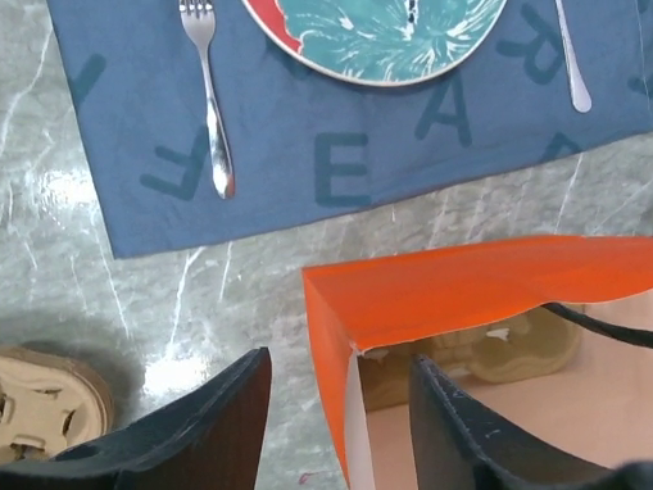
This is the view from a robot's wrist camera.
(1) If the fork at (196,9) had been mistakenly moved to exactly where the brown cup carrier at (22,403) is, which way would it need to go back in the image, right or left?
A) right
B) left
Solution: A)
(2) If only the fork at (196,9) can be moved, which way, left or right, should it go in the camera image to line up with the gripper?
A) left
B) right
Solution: B)
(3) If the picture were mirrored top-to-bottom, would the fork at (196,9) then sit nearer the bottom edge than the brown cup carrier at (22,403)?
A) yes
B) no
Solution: A)
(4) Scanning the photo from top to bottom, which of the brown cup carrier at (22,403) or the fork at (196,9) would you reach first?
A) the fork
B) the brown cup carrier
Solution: A)
